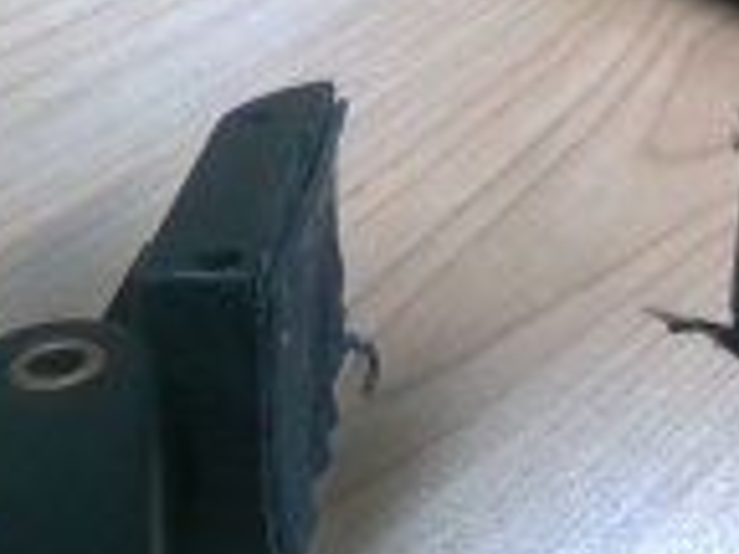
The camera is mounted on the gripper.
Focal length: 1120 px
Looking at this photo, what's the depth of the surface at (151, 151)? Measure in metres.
0.140 m
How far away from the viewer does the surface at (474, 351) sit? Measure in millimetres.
142 mm
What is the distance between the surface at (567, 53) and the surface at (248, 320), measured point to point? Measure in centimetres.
10.4 cm
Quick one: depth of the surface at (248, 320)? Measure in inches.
2.9 in
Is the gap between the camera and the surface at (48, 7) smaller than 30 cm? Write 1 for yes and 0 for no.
1
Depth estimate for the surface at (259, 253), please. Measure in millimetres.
75 mm
